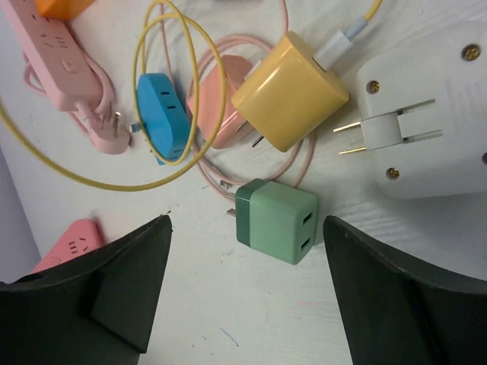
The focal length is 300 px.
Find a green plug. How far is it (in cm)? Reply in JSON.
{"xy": [278, 220], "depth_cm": 16.8}
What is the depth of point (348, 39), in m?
0.131
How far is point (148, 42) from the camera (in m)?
0.253
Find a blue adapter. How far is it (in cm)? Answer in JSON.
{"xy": [162, 114], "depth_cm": 21.9}
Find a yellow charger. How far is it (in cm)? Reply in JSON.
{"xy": [289, 91], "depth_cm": 13.9}
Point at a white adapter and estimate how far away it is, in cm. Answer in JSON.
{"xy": [426, 129], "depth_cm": 12.2}
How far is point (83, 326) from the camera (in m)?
0.073
